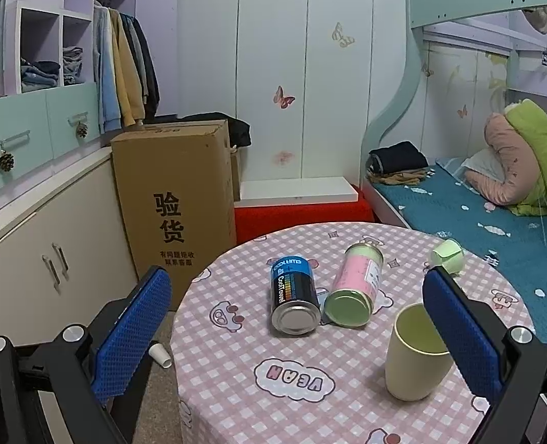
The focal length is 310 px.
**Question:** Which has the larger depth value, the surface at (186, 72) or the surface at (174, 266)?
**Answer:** the surface at (186, 72)

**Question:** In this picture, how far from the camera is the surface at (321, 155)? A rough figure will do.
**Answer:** 1.9 m

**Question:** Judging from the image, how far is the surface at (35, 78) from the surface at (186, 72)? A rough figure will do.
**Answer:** 1.1 m

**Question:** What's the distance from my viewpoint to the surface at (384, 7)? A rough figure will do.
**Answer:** 1.5 m

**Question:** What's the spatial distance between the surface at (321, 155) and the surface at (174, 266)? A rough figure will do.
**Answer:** 1.1 m

